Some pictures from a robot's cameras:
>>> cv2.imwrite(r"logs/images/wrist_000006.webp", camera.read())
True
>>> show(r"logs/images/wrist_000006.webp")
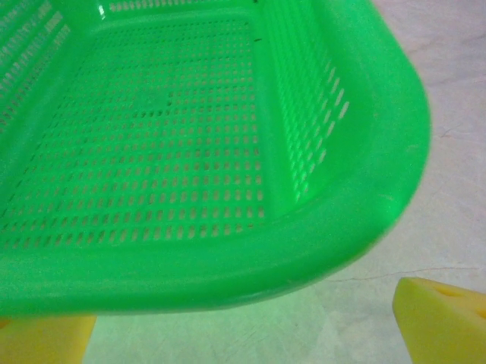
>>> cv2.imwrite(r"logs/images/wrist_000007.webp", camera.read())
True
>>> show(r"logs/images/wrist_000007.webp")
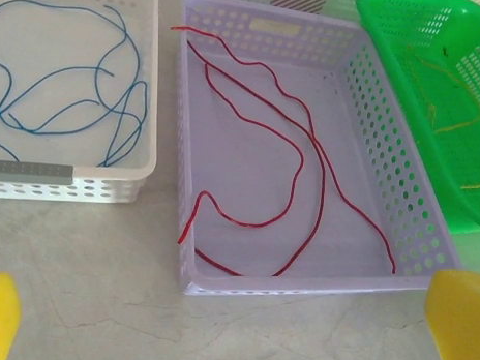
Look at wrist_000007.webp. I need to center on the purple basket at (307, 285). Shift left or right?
Right
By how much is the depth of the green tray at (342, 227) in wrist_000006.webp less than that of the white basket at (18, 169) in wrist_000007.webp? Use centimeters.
23.6 centimeters
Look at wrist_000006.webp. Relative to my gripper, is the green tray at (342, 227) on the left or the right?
Right
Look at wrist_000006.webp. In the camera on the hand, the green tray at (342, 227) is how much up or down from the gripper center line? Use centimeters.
Up by 3.4 centimeters
